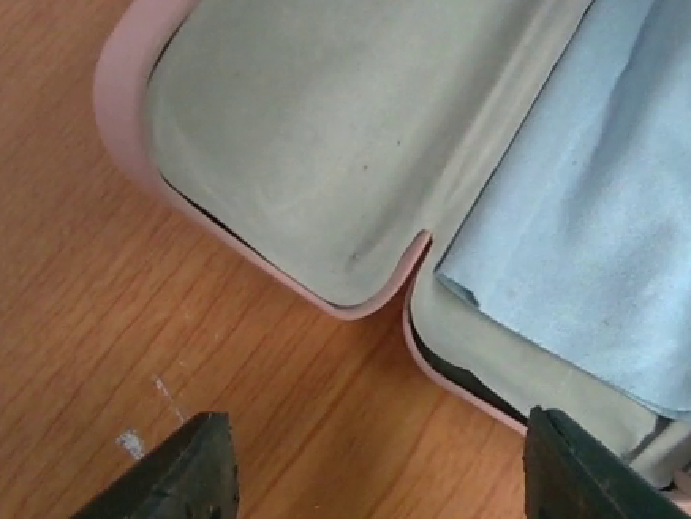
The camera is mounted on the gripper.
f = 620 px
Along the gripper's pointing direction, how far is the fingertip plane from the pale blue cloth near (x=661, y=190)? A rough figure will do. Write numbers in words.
Five centimetres

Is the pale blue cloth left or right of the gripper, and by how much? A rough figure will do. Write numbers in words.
Right six centimetres

